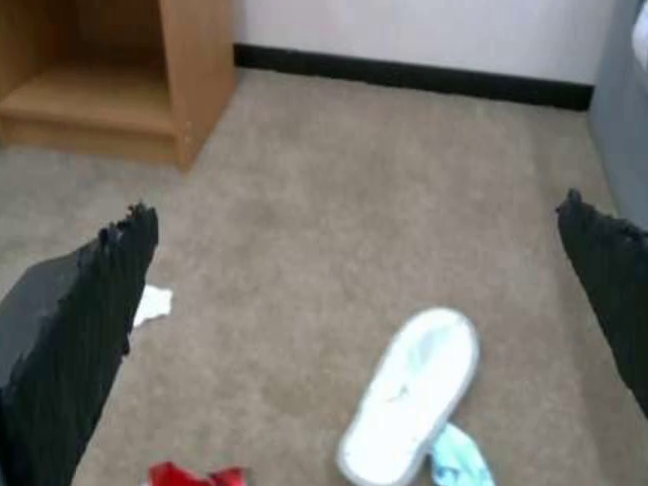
please estimate depth for pixel (525, 281)
a: 392 millimetres
b: 1528 millimetres
c: 774 millimetres
Answer: c
Tell me the distance from the viewpoint to pixel (448, 7).
a: 548 millimetres
b: 2205 millimetres
c: 1100 millimetres
Answer: c
Let me know the depth of pixel (355, 174).
a: 957 millimetres
b: 3439 millimetres
c: 1466 millimetres
d: 2245 millimetres
Answer: a
Range to pixel (266, 293)?
a: 530 millimetres
b: 1039 millimetres
c: 742 millimetres
Answer: c
How far from the camera would you say pixel (601, 388) is?
a: 300 millimetres
b: 647 millimetres
c: 1392 millimetres
Answer: b
Is pixel (489, 168) at less than 2400 millimetres from the camera?
a: Yes
b: No
Answer: a
